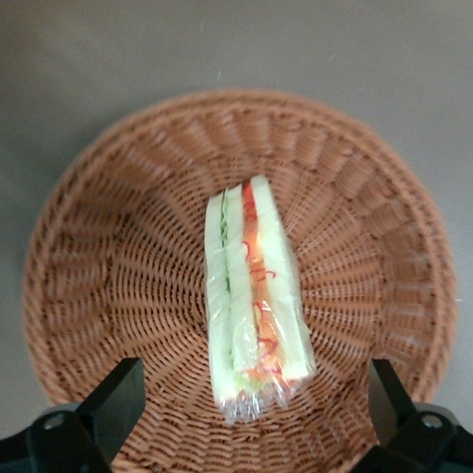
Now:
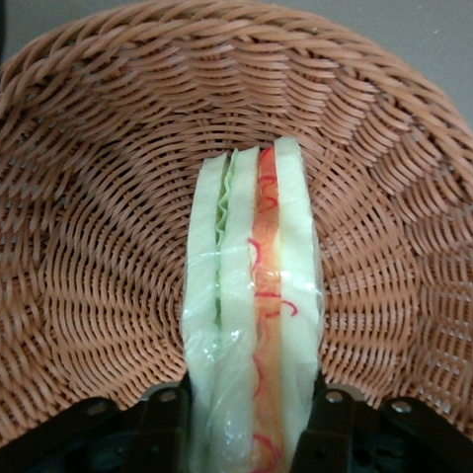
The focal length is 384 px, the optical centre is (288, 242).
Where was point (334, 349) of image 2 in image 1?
[327, 313]
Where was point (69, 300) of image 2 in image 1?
[130, 307]
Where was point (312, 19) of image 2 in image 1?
[282, 95]
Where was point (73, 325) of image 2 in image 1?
[135, 325]
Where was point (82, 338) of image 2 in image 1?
[142, 334]
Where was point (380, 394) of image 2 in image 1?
[367, 345]
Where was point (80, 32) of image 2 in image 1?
[137, 120]
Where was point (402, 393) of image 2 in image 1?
[382, 341]
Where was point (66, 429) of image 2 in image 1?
on the gripper
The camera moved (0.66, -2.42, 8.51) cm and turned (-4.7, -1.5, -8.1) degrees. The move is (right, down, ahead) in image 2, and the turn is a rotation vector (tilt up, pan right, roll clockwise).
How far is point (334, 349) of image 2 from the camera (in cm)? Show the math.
In image 1: (327, 313)
Lens distortion: small
With the camera's turn undone = (327, 313) rotated by (4.7, 1.5, 8.1) degrees = (329, 287)
Parallax in y = 287 - 349 = -62 px
Pixels from centre = 287 - 242 = 45 px
Depth = (focal length * move down - pixels from centre * move ahead) / parallax = (384 * (-2.42) - 45 * 8.51) / (-62) = (-929.28 - 382.95) / (-62) = -1312.23 / (-62) = 21.2 cm
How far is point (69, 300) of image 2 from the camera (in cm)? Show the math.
In image 1: (130, 307)
Lens distortion: small
With the camera's turn undone = (130, 307) rotated by (4.7, 1.5, 8.1) degrees = (138, 253)
Parallax in x = 138 - 69 = 69 px
Pixels from centre = 138 - 288 = -150 px
Depth = (focal length * move right - pixels from centre * move ahead) / parallax = (384 * 0.66 - (-150) * 8.51) / 69 = (253.44 - (-1276.5)) / 69 = 1529.94 / 69 = 22.2 cm
